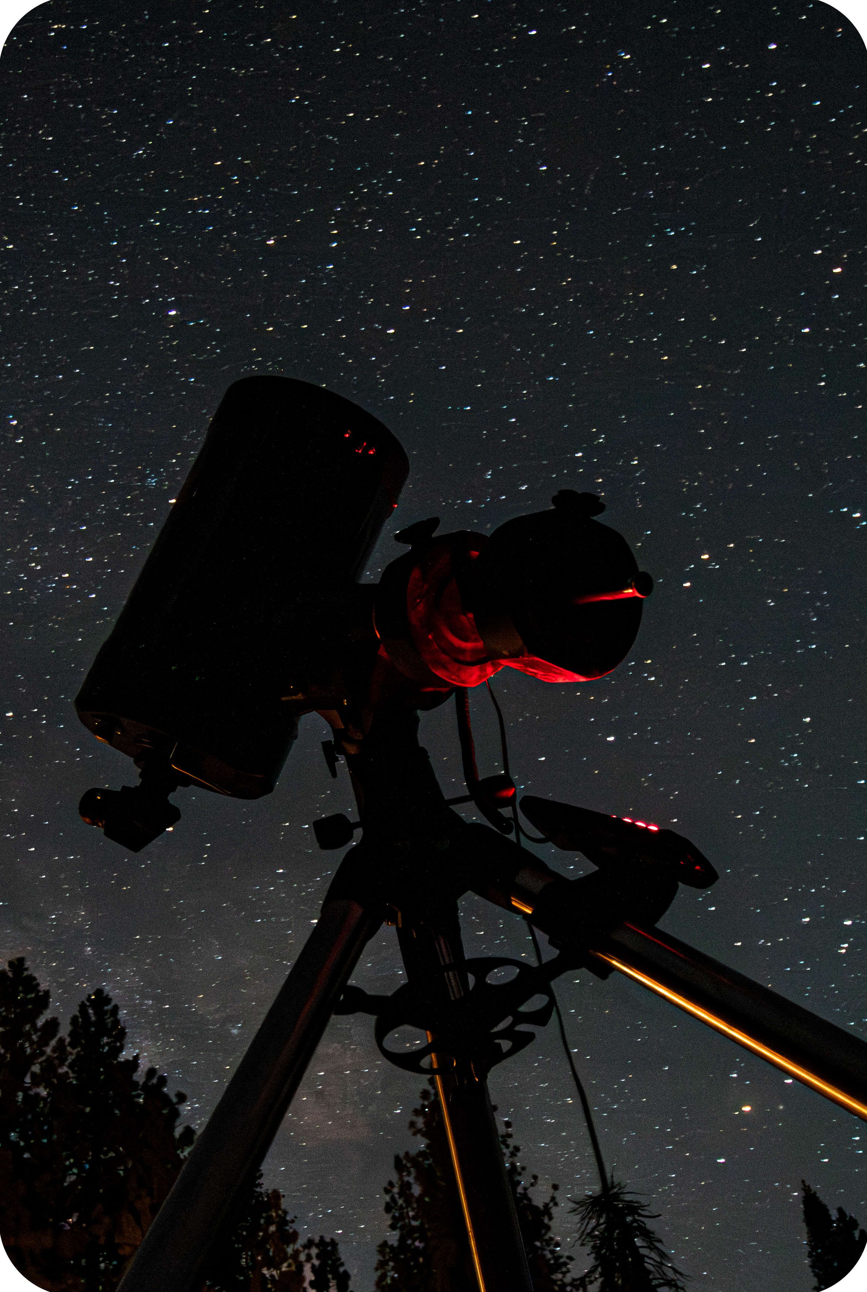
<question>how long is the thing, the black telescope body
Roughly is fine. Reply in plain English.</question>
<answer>0.6 m.</answer>
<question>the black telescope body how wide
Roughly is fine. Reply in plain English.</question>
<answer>Best guess: 0.2 m.</answer>
